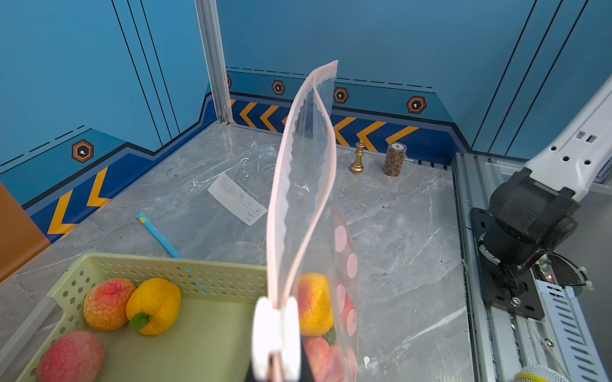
For the point at (184,145) and the point at (159,315), how much farther from the camera is the first?
1: 397 mm 2: 859 mm 3: 584 mm
Answer:
1
Find the distance between the point at (410,90) and the camera.
1: 670 mm 2: 339 mm 3: 1326 mm 4: 171 mm
Answer:
1
Taking depth into account, what's the distance between the point at (106,65) and the point at (410,90)?
1: 386 mm 2: 711 mm 3: 2414 mm 4: 1310 mm
Answer:
2
Give me the range from the camera to the point at (468,271).
1: 461 mm 2: 814 mm 3: 262 mm
Answer:
1
Depth reading at the point at (106,65)?
1: 278 mm 2: 501 mm 3: 154 mm
Answer:
2
What is the true 3D distance from the point at (468,271) to the point at (159,315)?
1: 242 mm 2: 477 mm
Answer:
2
How much distance separates the camera from the point at (74,30)?
1: 432 mm 2: 806 mm 3: 1502 mm
Answer:
1
For this image, determine the depth of the point at (367,293).
1: 423 mm 2: 167 mm 3: 266 mm
Answer:
1
